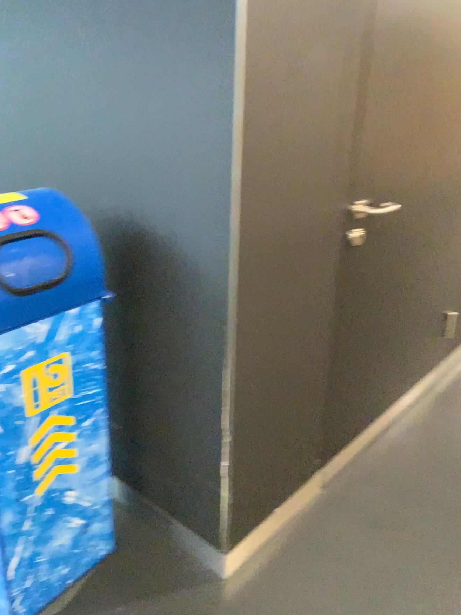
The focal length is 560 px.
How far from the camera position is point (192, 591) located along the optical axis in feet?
5.27

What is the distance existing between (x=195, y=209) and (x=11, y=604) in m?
1.12

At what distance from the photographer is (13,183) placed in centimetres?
187

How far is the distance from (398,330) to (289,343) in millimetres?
767

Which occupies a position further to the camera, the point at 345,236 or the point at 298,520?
the point at 298,520

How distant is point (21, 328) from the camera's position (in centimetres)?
125

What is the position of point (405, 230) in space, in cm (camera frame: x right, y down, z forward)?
(62, -27, 199)

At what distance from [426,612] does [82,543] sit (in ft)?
3.26

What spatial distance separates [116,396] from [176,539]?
49cm

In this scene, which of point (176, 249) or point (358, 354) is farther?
point (358, 354)

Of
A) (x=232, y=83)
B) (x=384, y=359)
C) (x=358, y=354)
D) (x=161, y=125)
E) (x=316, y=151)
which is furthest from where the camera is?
(x=384, y=359)

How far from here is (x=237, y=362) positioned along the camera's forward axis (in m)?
1.40

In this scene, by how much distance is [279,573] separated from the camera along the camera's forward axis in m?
1.68

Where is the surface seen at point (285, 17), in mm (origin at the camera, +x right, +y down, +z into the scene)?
(116, -619, 1194)

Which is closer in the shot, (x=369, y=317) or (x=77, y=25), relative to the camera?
(x=77, y=25)

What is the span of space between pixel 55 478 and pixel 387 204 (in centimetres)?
129

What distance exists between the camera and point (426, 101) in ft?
6.07

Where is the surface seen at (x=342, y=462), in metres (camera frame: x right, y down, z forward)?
(0.43, 0.59, 2.12)

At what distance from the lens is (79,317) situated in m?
1.39

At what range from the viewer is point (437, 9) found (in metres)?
1.73

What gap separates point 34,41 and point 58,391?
0.98m

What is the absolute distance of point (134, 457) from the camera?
5.93 feet

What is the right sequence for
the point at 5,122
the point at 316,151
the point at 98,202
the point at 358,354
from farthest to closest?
1. the point at 358,354
2. the point at 5,122
3. the point at 98,202
4. the point at 316,151
